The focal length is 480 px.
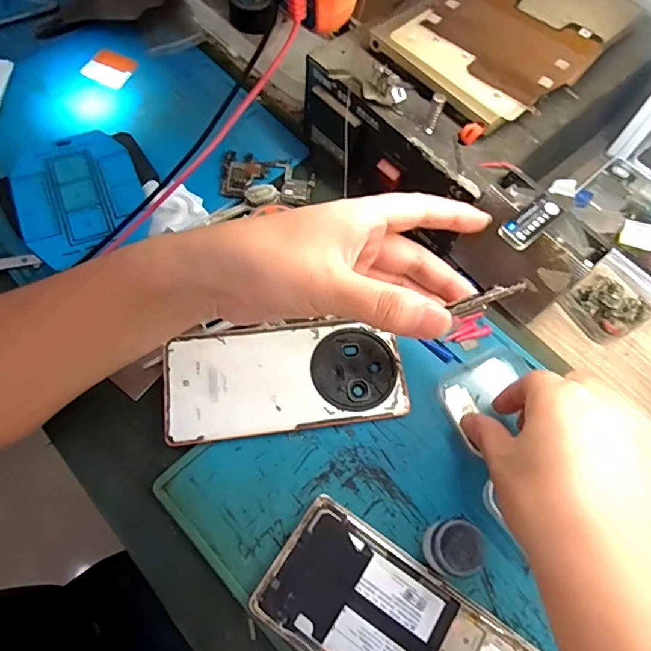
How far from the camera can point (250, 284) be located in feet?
0.74

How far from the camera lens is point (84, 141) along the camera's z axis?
0.38 m

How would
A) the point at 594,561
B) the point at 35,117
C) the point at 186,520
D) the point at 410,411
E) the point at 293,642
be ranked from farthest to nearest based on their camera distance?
the point at 35,117 → the point at 410,411 → the point at 186,520 → the point at 293,642 → the point at 594,561

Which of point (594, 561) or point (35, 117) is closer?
point (594, 561)

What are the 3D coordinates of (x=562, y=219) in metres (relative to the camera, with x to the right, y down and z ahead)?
(0.146, -0.065, 0.297)

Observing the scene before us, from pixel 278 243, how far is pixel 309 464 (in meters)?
0.15

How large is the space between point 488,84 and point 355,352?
0.657 feet

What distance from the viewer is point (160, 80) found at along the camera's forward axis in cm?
44.8

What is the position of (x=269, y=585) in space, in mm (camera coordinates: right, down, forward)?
(-32, 147, 273)

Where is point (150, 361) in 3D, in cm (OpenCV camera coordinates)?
(-12.0, 2.4, 32.9)

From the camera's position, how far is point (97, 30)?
0.45 m

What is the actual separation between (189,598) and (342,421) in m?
0.14

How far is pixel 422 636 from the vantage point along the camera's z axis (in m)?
0.27

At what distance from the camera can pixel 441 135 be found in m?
0.32

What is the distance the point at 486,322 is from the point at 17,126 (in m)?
0.41

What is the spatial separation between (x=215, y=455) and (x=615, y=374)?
0.963ft

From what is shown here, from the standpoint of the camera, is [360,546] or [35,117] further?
[35,117]

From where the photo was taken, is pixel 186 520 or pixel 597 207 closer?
pixel 186 520

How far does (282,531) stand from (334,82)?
0.30m

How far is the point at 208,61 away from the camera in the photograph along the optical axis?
0.46 m

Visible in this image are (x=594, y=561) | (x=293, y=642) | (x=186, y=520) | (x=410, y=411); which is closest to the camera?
(x=594, y=561)

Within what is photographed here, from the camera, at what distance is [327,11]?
0.876 ft

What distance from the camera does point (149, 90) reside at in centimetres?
44.1
